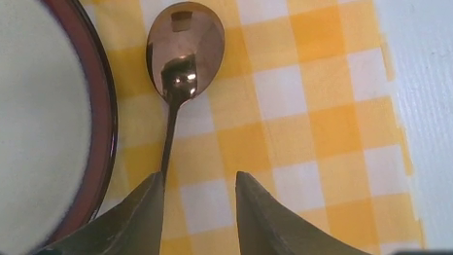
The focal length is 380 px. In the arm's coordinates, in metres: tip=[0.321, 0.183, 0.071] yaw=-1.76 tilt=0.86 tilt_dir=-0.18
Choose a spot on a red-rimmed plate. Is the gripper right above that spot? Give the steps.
Red-rimmed plate: at (3, 107)
Going straight down, the gripper lands at: (202, 169)
Offset right in the picture ≈ -0.101 m
Offset up in the picture ≈ 0.033 m
Picture right, in the arm's axes = (cos(yaw), sin(yaw)) = (cos(-1.76), sin(-1.76)) = (-0.188, -0.982)
Picture up, in the arm's axes = (-sin(yaw), cos(yaw)) = (0.982, -0.188)
Move = offset right · picture right + offset up · picture up = -0.101 · (-0.188, -0.982) + 0.033 · (0.982, -0.188) = (0.051, 0.093) m
Target = tip + move = (0.321, 0.183) + (0.051, 0.093) = (0.372, 0.276) m
Distance to move = √(0.051² + 0.093²) = 0.106 m
Lined up (within 0.02 m)? 0.106 ≥ 0.02, so no
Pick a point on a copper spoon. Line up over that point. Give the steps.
Copper spoon: at (185, 52)
Going straight down, the gripper lands at: (202, 169)
Offset right in the picture ≈ -0.008 m
Offset up in the picture ≈ 0.061 m
Picture right, in the arm's axes = (cos(yaw), sin(yaw)) = (cos(-1.76), sin(-1.76)) = (-0.188, -0.982)
Picture up, in the arm's axes = (-sin(yaw), cos(yaw)) = (0.982, -0.188)
Move = offset right · picture right + offset up · picture up = -0.008 · (-0.188, -0.982) + 0.061 · (0.982, -0.188) = (0.061, -0.004) m
Target = tip + move = (0.321, 0.183) + (0.061, -0.004) = (0.382, 0.179) m
Distance to move = √(0.061² + (-0.004)²) = 0.061 m
Lined up before the move (within 0.02 m)? 0.061 ≥ 0.02, so no
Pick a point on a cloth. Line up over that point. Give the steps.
Cloth: at (295, 112)
Going straight down, the gripper lands at: (202, 169)
Offset right in the picture ≈ 0.049 m
Offset up in the picture ≈ 0.030 m
Picture right, in the arm's axes = (cos(yaw), sin(yaw)) = (cos(-1.76), sin(-1.76)) = (-0.188, -0.982)
Picture up, in the arm's axes = (-sin(yaw), cos(yaw)) = (0.982, -0.188)
Move = offset right · picture right + offset up · picture up = 0.049 · (-0.188, -0.982) + 0.030 · (0.982, -0.188) = (0.020, -0.054) m
Target = tip + move = (0.321, 0.183) + (0.020, -0.054) = (0.341, 0.129) m
Distance to move = √(0.020² + (-0.054)²) = 0.058 m
Lined up before the move (within 0.02 m)? 0.058 ≥ 0.02, so no
